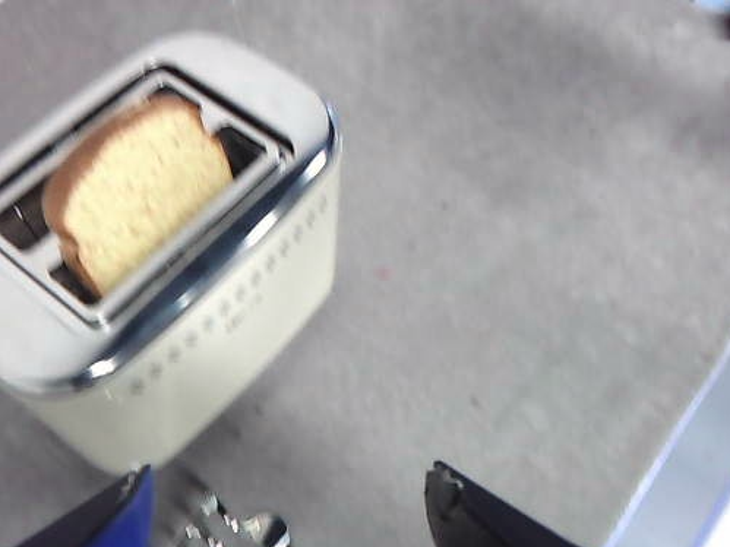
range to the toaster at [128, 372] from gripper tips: 9in
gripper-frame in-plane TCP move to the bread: Left: 3in, up: 1in
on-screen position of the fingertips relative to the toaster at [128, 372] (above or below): Below
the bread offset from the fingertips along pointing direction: 10in
